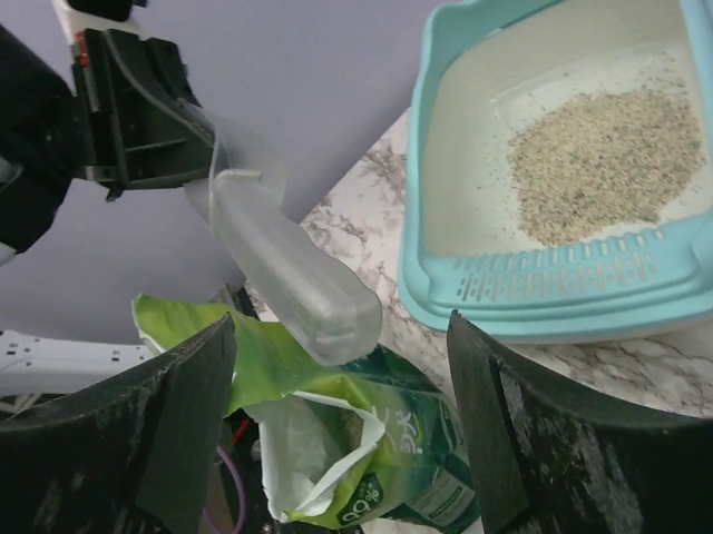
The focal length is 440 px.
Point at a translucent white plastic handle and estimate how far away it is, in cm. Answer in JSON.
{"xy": [320, 300], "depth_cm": 12.9}
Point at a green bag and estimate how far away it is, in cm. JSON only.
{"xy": [362, 444], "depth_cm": 29.9}
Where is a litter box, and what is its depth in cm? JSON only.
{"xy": [504, 61], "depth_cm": 64.1}
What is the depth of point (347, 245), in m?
0.73
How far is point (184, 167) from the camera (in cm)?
27.8
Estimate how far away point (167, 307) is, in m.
0.34
